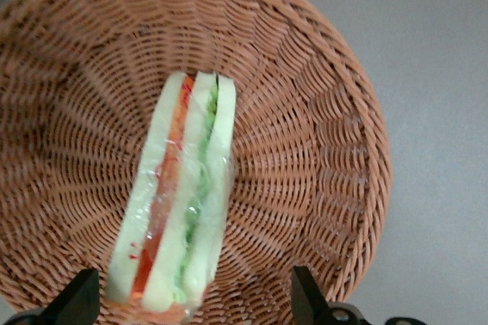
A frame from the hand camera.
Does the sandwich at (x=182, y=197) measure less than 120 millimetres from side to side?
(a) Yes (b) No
(a) Yes
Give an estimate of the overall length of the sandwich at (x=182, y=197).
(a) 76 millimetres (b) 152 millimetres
(b) 152 millimetres
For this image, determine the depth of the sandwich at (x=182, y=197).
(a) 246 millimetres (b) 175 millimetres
(b) 175 millimetres
